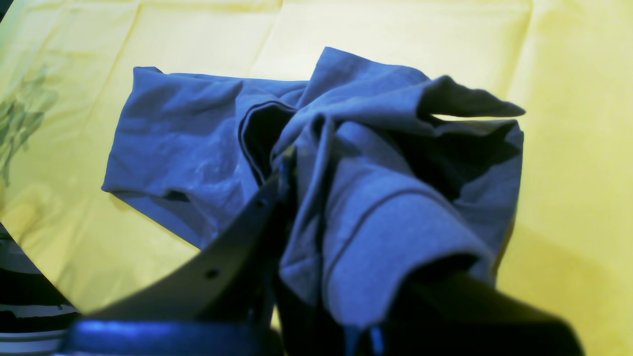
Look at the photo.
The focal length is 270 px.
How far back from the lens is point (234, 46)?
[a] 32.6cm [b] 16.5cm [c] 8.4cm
[a] 32.6cm
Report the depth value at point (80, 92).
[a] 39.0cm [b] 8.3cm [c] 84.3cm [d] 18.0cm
[a] 39.0cm
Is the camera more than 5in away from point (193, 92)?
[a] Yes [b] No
[a] Yes
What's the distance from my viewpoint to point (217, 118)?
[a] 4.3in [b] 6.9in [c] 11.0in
[c] 11.0in
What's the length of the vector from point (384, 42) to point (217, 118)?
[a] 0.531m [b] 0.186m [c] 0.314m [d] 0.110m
[b] 0.186m
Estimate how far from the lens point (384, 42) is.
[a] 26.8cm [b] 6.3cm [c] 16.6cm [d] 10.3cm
[a] 26.8cm
